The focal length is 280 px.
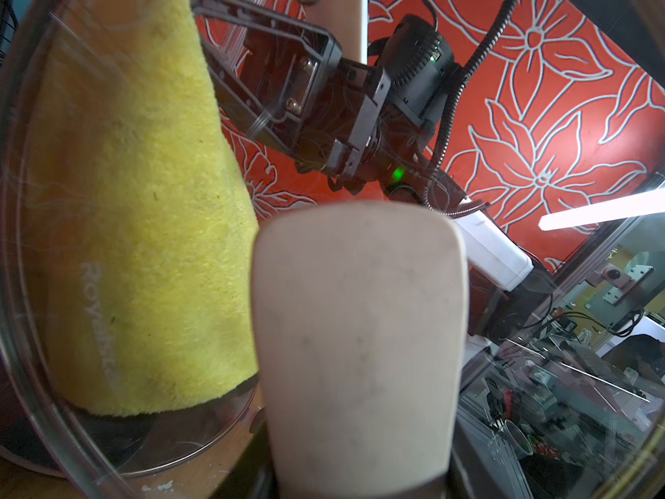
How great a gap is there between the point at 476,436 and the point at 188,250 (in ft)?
0.43

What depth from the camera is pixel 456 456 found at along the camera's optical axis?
0.07 metres

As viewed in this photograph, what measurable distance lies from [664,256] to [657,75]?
0.37 m

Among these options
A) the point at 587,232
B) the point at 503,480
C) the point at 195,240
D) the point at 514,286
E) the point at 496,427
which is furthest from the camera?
the point at 496,427

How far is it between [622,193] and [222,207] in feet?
2.91

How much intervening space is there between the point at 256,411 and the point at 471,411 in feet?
3.38

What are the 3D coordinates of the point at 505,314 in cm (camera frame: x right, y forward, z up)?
(24.3, 37.1, -8.5)

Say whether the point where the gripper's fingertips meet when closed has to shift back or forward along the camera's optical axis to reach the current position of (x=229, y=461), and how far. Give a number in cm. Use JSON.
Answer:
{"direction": "back", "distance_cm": 2.1}

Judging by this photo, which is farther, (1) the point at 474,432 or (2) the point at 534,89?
(2) the point at 534,89

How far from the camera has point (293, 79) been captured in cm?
14.9

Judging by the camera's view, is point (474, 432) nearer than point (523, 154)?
Yes

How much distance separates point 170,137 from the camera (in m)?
0.12

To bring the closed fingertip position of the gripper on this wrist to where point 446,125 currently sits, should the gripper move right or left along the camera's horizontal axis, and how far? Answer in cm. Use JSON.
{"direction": "right", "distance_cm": 8.8}

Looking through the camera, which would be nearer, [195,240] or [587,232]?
[195,240]

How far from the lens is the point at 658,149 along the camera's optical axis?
558 mm

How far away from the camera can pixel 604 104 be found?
1.848 ft

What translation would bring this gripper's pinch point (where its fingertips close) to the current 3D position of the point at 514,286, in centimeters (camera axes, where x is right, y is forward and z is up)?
(23.3, 25.4, 0.1)

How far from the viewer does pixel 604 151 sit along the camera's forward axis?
0.59 metres

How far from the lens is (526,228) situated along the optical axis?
2.205 ft

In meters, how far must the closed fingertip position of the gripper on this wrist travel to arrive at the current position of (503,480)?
0.04

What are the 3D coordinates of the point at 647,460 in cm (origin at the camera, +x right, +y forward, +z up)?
(10.7, 8.6, -6.7)

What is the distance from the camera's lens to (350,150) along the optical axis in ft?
0.54

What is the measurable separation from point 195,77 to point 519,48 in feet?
2.48

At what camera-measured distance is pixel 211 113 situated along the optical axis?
0.13 m

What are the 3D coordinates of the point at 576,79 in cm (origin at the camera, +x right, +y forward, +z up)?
(55.1, 56.5, 36.1)

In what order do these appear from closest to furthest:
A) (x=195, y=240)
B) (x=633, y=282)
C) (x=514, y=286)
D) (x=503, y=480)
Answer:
(x=503, y=480)
(x=195, y=240)
(x=514, y=286)
(x=633, y=282)

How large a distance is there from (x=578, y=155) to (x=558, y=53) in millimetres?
220
